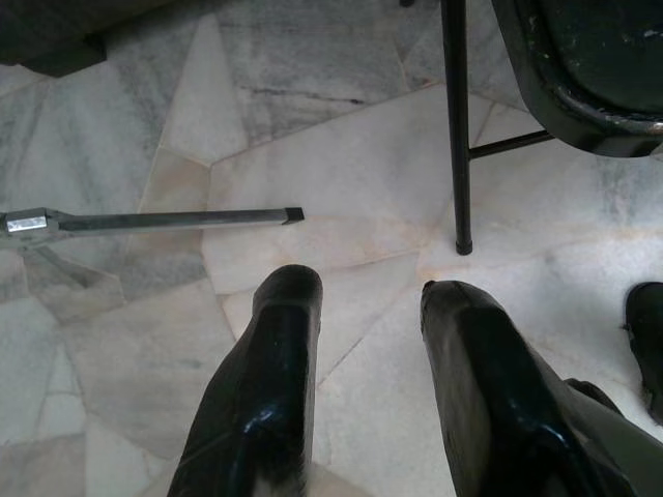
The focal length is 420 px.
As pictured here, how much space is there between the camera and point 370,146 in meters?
0.69

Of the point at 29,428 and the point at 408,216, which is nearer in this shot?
the point at 408,216

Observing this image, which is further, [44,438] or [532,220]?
[44,438]

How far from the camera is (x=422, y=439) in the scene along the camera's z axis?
645 millimetres

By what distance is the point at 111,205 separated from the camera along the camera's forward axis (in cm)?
79.8

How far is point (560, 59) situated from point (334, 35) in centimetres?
55.4

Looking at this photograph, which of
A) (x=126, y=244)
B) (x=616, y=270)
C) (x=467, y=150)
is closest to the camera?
(x=467, y=150)

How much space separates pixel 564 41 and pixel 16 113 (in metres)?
1.03

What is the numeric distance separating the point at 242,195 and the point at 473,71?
1.415ft

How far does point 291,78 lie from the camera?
0.73 metres

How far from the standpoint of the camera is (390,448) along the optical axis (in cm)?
65.5

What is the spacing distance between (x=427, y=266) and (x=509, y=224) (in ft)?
0.45

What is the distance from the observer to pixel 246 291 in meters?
0.73

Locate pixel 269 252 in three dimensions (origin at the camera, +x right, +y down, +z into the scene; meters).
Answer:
(-0.114, 0.008, 0.724)

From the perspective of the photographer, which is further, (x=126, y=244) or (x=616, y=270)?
(x=126, y=244)

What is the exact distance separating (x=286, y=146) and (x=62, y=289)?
0.54 metres

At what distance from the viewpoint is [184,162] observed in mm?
770

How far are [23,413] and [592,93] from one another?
1071mm

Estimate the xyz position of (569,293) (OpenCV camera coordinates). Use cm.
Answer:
(34.0, 6.7, 61.0)

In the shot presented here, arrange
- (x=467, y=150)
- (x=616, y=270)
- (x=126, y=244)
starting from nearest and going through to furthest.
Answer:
(x=467, y=150) → (x=616, y=270) → (x=126, y=244)

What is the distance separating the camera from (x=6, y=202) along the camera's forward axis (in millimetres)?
854

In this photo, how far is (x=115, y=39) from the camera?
2.736ft

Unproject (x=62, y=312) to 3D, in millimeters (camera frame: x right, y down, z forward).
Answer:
(-545, 128, 828)
